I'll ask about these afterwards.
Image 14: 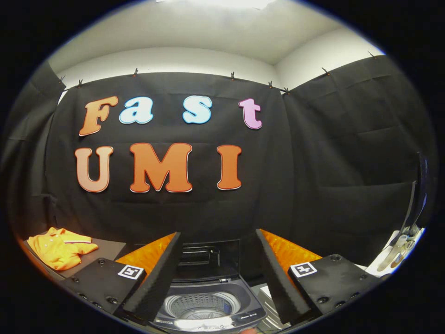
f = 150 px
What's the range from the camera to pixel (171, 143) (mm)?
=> 968 mm.
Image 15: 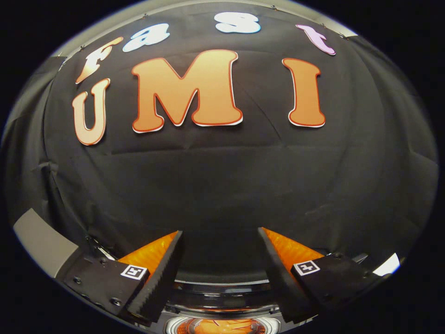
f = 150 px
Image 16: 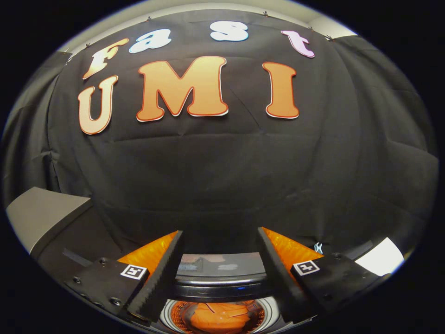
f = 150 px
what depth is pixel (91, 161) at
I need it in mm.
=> About 534 mm.
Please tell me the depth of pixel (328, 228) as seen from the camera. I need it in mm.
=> Estimated at 746 mm.
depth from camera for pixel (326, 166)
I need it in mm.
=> I'd say 627 mm.
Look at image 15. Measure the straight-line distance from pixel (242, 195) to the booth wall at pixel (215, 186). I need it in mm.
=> Straight line: 98 mm.
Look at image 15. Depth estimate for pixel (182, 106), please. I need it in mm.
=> 427 mm from the camera.
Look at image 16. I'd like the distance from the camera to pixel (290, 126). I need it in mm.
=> Depth: 564 mm.
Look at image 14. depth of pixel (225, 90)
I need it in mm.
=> The camera is 1212 mm from pixel (225, 90).
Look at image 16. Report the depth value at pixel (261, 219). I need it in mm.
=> Roughly 645 mm.
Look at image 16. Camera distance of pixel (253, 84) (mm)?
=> 515 mm from the camera.
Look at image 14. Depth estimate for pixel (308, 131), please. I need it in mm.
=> Its depth is about 1252 mm.
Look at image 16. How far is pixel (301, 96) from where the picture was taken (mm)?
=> Somewhere near 539 mm.
